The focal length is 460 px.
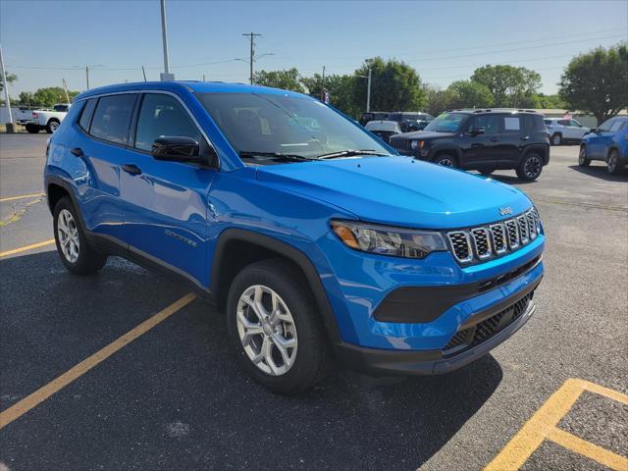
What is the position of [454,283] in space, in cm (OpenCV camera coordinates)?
(67, 23, 220)

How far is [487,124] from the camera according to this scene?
11.7m

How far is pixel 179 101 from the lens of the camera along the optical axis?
3.26 meters

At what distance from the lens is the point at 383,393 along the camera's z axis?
109 inches

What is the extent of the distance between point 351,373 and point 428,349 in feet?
3.00

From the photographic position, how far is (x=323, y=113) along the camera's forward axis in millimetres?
3875

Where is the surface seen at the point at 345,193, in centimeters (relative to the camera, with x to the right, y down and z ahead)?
(16, -22, 239)

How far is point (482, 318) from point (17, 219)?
276 inches

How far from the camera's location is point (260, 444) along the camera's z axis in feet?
7.61

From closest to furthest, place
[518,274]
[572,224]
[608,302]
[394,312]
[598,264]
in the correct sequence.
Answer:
1. [394,312]
2. [518,274]
3. [608,302]
4. [598,264]
5. [572,224]

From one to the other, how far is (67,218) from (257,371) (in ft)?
9.51

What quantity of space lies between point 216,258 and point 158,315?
4.14ft

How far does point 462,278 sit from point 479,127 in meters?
10.4

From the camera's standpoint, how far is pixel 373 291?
86.0 inches

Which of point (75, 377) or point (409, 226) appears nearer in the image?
point (409, 226)

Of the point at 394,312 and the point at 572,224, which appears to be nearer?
the point at 394,312

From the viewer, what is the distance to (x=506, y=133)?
11.9 meters

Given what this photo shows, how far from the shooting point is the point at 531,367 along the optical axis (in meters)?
3.09

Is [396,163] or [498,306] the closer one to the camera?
[498,306]

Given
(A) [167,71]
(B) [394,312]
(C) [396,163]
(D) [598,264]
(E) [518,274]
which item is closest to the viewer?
(B) [394,312]

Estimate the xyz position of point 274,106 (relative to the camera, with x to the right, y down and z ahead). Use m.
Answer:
(-0.30, -0.99, 3.53)

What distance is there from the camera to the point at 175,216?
3.11 metres

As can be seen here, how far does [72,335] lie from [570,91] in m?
60.1
